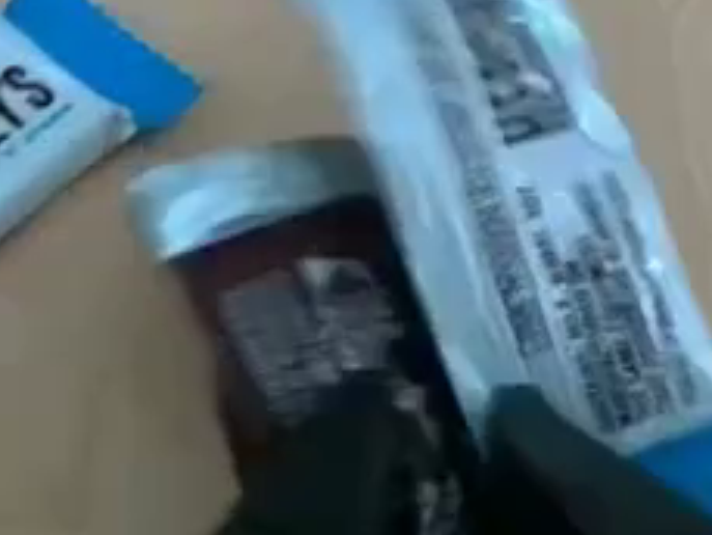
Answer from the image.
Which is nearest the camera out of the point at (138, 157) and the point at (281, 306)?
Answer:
point at (281, 306)
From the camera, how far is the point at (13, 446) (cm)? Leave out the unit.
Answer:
10.0
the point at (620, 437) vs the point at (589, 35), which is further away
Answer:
point at (589, 35)
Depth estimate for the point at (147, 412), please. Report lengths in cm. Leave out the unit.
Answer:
10.2
